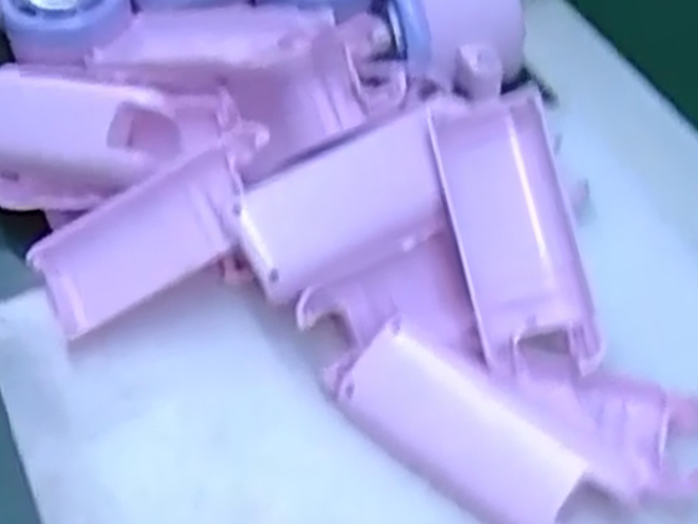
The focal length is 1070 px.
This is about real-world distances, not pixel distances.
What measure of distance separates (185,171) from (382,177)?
0.251ft

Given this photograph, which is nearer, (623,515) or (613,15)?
(623,515)

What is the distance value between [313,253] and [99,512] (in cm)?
11.9

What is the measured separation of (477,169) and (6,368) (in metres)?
0.196

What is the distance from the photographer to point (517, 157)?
39.4 cm

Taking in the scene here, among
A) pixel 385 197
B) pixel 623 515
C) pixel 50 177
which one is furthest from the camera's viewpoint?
pixel 50 177

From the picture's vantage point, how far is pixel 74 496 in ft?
1.244

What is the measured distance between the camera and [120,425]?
15.57 inches

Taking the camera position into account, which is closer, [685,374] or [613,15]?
[685,374]

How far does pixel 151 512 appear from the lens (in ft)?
1.221

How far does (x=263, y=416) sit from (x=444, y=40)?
184 mm

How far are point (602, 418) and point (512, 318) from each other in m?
0.049

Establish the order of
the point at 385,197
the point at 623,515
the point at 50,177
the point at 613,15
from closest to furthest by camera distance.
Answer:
the point at 623,515
the point at 385,197
the point at 50,177
the point at 613,15

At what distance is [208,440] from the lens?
0.388m

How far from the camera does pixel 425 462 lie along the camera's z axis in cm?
37.2

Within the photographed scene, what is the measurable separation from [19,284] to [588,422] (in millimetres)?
231

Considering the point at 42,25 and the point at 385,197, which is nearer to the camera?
the point at 385,197

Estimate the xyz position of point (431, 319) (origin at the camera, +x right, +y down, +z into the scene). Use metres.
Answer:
(0.031, 0.022, 0.405)

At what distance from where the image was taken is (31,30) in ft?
1.513

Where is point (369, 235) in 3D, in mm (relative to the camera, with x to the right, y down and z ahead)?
(8, -10, 391)

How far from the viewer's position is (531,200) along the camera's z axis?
1.286 feet

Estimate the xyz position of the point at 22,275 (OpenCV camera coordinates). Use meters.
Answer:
(-0.133, 0.005, 0.435)

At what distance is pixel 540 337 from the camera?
38.1cm
